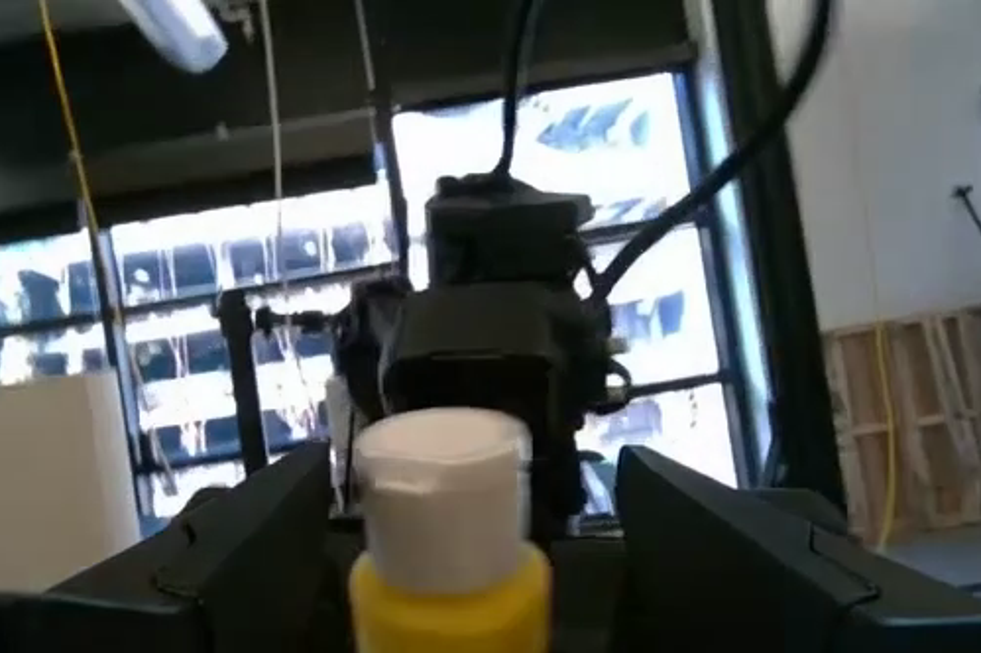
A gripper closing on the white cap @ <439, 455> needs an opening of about 0.025 meters.
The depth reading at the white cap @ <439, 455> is 0.095 meters.
